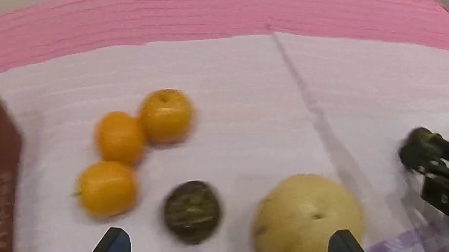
How wide does the loose dark brown fruit located at x=192, y=211 measure (inches)? Reply in plain English.
About 1.5 inches.

How far away from the viewer does the loose dark brown fruit located at x=192, y=211 sit (inches)? Reply in plain English.
About 7.0 inches from the camera.

